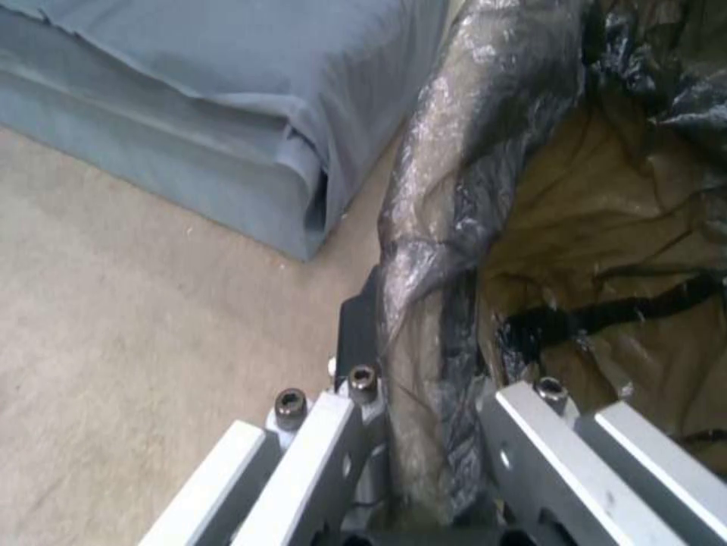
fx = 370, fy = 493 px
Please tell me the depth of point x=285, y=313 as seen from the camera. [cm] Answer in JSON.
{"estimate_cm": 64.5}

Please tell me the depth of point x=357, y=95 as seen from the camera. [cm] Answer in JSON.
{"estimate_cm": 57.5}

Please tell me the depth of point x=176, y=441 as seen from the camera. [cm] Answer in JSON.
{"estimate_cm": 51.8}

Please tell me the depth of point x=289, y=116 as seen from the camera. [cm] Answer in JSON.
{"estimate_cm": 45.2}

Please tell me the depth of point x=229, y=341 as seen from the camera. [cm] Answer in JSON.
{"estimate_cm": 61.3}

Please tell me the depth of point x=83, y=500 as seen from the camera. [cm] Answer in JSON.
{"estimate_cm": 47.4}

